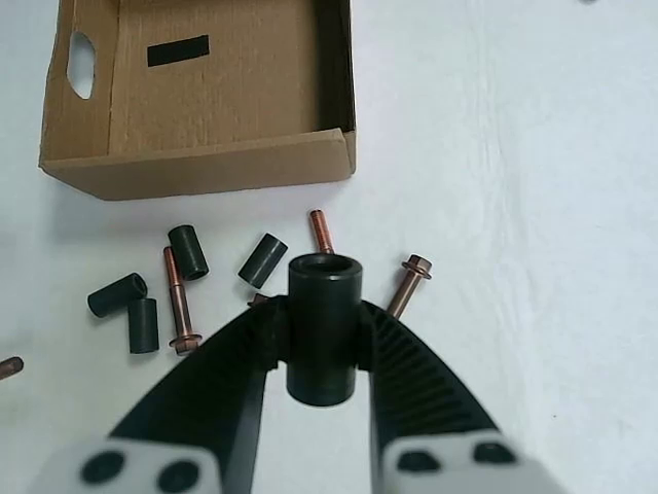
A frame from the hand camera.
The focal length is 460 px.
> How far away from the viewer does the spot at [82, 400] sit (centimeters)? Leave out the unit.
30.1
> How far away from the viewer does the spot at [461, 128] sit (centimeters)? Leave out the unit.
31.3
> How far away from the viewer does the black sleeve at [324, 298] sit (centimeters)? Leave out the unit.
12.5
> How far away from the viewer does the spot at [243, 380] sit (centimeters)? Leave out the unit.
9.9
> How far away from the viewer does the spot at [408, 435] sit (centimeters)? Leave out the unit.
8.4
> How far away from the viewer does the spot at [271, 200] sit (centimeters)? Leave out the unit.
31.6
